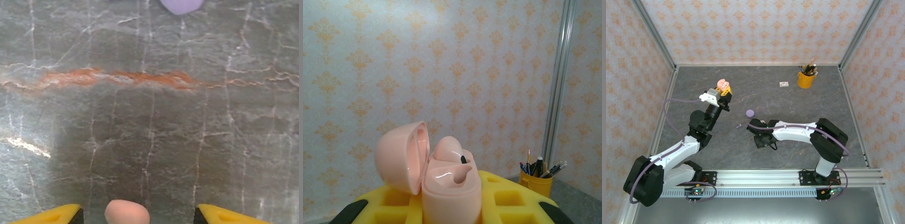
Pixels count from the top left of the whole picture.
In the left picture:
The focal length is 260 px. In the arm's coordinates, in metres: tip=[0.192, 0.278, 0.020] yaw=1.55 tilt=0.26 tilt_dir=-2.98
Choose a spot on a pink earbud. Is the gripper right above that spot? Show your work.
Pink earbud: pixel (126, 222)
Spot straight below the gripper: (138, 215)
Gap right in the image ~ -0.004 m
Gap up in the image ~ -0.001 m
Image right, in the arm's axes = (cos(yaw), sin(yaw)) = (cos(1.55), sin(1.55)) = (0.021, 1.000)
Image up, in the arm's axes = (-sin(yaw), cos(yaw)) = (-1.000, 0.021)
Move = gap right * image right + gap up * image up = -0.004 * (0.021, 1.000) + (-0.001) * (-1.000, 0.021) = (0.001, -0.004) m
Goal = tip + move = (0.192, 0.278) + (0.001, -0.004) = (0.193, 0.274) m
Distance to move = sqrt(0.001**2 + (-0.004)**2) = 0.004 m
Lined up (within 0.02 m)? 0.004 < 0.02, so yes
